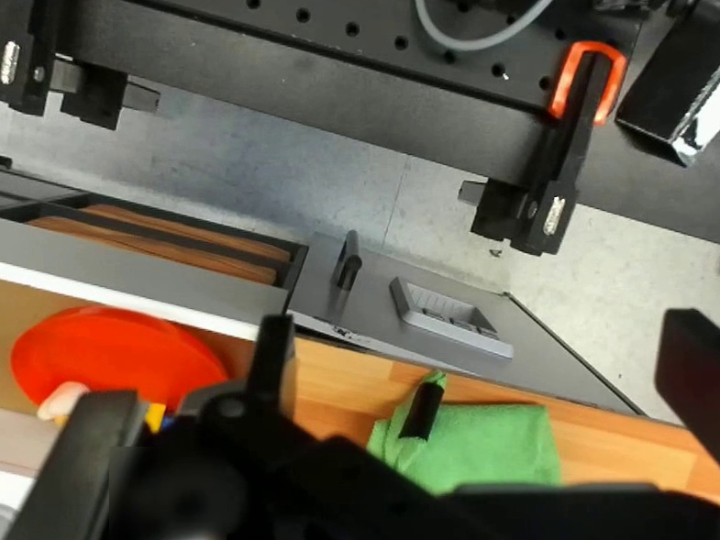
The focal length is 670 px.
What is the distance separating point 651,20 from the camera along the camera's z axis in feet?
1.15

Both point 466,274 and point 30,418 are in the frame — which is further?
point 466,274

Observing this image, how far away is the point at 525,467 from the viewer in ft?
1.68

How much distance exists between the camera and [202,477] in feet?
0.37

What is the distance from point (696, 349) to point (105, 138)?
3.504 ft

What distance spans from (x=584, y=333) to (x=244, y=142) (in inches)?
25.01

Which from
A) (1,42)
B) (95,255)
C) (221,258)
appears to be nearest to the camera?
(1,42)

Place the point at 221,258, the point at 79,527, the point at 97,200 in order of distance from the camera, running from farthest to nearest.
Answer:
the point at 97,200, the point at 221,258, the point at 79,527

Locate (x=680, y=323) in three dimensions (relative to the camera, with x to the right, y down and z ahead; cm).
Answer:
(7.2, 1.2, 15.0)

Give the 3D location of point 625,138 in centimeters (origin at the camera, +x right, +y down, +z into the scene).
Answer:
(14.8, -7.3, 37.1)

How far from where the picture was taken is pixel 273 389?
123 mm

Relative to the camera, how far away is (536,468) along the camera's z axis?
50.9 centimetres

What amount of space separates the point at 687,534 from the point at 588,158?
0.32 m

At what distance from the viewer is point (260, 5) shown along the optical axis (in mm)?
352

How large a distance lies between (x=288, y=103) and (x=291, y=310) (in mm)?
215

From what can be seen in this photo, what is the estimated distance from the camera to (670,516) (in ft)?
0.30

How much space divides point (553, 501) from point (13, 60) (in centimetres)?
32.9

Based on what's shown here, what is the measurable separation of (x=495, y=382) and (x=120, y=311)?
0.30 metres

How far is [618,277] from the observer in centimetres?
109.2

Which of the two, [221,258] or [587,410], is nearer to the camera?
[587,410]

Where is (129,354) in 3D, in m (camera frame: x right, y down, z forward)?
(-0.195, 0.072, 0.573)

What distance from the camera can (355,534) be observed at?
0.261 feet

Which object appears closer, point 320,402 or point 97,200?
point 320,402
